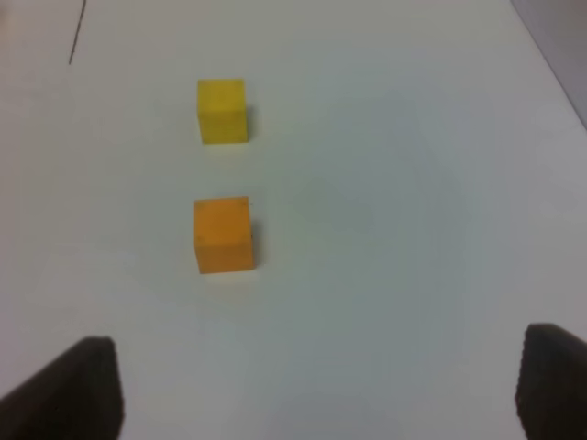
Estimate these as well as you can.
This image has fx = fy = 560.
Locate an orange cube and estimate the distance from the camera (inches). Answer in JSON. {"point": [222, 234], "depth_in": 15}
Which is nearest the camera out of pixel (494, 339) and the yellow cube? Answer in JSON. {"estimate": "pixel (494, 339)"}
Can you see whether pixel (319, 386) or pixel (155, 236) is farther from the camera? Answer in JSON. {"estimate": "pixel (155, 236)"}
